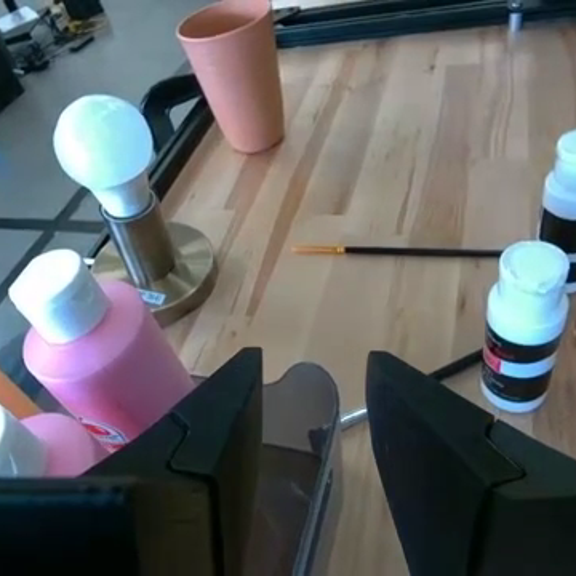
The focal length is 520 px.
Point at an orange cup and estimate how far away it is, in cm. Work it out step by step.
Position in the image: (247, 96)
Edge pixels: (203, 93), (278, 59)
Size in the image = sqrt((278 - 203)^2 + (93 - 59)^2) = 82 px
Real size: about 7.3 cm
Distance from the camera = focal length * real size / size in the image = 520 * 7.3 / 82 = 46.3 cm
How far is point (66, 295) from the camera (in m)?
0.175
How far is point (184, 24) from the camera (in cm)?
45.6
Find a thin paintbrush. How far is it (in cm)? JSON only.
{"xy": [372, 250], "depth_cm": 38.2}
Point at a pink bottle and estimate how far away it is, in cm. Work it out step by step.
Position in the image: (98, 354)
Edge pixels: (47, 386), (140, 299)
Size in the image = sqrt((140 - 47)^2 + (386 - 299)^2) = 127 px
Real size: about 4.6 cm
Distance from the camera = focal length * real size / size in the image = 520 * 4.6 / 127 = 18.8 cm
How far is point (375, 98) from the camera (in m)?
0.534
